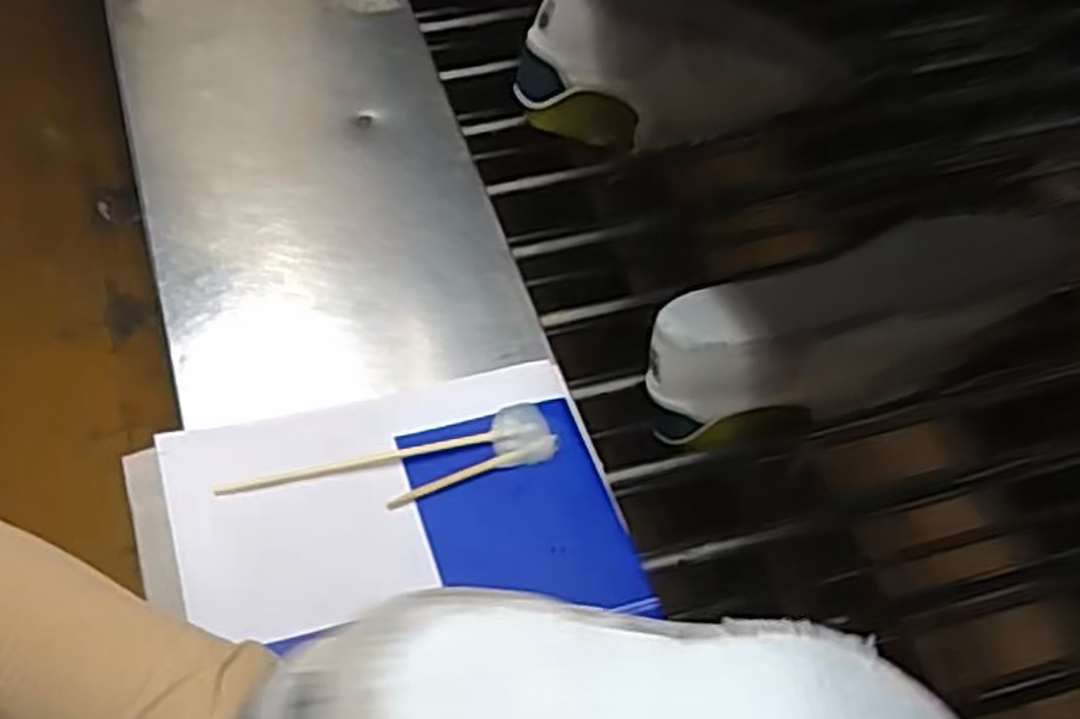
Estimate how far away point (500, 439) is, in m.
0.522
